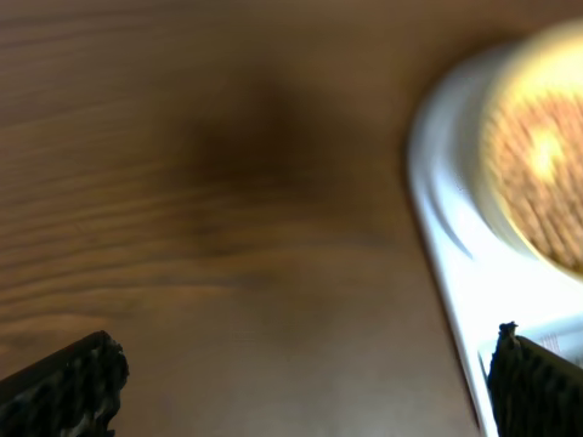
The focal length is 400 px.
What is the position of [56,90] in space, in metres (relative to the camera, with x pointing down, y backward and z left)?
(-0.086, -0.271, 0.158)

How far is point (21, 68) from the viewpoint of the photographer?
0.274 m

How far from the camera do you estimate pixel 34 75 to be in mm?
273

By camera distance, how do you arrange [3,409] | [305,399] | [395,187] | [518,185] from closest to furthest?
[3,409]
[518,185]
[305,399]
[395,187]

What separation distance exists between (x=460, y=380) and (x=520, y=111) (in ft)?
0.521

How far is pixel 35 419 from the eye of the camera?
0.235 ft

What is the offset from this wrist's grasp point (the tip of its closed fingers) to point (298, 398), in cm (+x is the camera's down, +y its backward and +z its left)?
(7.3, -13.7, -0.1)

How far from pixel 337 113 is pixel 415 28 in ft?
0.280

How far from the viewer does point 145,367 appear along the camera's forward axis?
23.8cm

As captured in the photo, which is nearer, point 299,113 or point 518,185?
point 518,185

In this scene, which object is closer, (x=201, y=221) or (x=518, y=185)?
(x=518, y=185)

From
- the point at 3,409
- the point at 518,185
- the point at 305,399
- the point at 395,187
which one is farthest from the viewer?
the point at 395,187

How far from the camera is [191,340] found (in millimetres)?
240

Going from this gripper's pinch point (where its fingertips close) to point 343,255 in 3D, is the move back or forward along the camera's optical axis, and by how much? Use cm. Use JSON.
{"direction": "forward", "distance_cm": 15.0}

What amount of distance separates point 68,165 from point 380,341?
0.747ft

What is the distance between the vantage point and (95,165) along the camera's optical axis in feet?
0.855

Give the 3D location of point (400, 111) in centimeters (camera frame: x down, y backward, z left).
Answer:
(-7.2, -26.1, -7.3)

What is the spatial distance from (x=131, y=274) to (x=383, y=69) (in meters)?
0.212

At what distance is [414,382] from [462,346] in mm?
38

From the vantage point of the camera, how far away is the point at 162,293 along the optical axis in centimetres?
24.5

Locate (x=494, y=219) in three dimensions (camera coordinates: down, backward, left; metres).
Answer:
(0.000, -0.181, -0.096)

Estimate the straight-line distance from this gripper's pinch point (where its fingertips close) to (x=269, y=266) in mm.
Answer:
152

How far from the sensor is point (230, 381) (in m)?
0.235

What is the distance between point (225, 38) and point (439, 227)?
0.191 metres

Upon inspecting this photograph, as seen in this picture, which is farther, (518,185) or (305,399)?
(305,399)

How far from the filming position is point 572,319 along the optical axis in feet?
0.698

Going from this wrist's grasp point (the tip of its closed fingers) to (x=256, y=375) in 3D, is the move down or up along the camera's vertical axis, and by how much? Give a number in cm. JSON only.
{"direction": "down", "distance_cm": 6.0}
